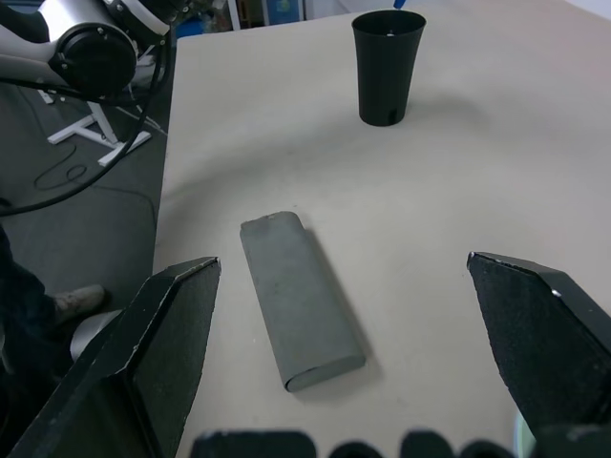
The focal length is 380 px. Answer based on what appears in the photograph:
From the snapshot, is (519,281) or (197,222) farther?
(197,222)

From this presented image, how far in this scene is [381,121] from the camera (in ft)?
1.384

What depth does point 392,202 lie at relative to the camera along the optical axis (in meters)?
0.343

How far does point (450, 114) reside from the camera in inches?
16.92

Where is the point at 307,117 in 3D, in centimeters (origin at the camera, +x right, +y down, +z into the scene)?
(0.9, -13.6, 45.5)

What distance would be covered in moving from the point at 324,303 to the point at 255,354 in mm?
59

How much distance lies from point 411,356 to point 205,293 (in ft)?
0.634

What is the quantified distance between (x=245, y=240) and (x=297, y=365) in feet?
0.368

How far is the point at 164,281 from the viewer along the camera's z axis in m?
0.077

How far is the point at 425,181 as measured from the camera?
0.358 m

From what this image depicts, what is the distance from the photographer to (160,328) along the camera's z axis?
0.218ft

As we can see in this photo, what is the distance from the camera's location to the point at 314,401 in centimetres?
23.3

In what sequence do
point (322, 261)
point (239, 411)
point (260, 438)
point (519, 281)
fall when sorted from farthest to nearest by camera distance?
point (322, 261) > point (239, 411) > point (519, 281) > point (260, 438)

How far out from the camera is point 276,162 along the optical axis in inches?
15.72

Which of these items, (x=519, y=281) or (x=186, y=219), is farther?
(x=186, y=219)

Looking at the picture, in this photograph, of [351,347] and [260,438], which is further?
[351,347]

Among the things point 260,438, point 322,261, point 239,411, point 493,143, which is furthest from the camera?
point 493,143

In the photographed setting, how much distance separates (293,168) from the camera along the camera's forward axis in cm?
39.0

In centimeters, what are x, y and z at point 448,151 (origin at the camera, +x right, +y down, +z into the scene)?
(15.2, -8.1, 38.6)

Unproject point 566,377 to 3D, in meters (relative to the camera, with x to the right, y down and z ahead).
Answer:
(0.047, 0.026, 0.066)

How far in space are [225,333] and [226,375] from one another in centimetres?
3.1

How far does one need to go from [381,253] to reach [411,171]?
0.110m

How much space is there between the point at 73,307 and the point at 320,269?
1045 mm
